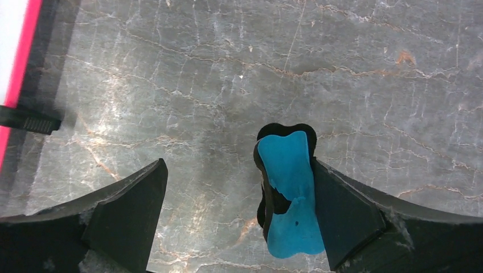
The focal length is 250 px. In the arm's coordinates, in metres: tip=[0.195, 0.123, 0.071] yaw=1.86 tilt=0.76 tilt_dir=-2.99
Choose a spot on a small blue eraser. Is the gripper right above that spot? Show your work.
Small blue eraser: pixel (287, 187)
Going straight down, the gripper lands at: (228, 146)
Offset right in the image ≈ 0.025 m
Offset up in the image ≈ -0.008 m
Image right, in the arm's axes = (cos(yaw), sin(yaw)) = (cos(1.86), sin(1.86)) = (-0.285, 0.958)
Image up, in the arm's axes = (-sin(yaw), cos(yaw)) = (-0.958, -0.285)
Move = offset right × image right + offset up × image up = 0.025 × (-0.285, 0.958) + (-0.008) × (-0.958, -0.285) = (0.001, 0.026) m
Target = tip + move = (0.195, 0.123) + (0.001, 0.026) = (0.196, 0.149) m
Distance to move = √(0.001² + 0.026²) = 0.026 m
Lined up (within 0.02 m)? 0.026 ≥ 0.02, so no
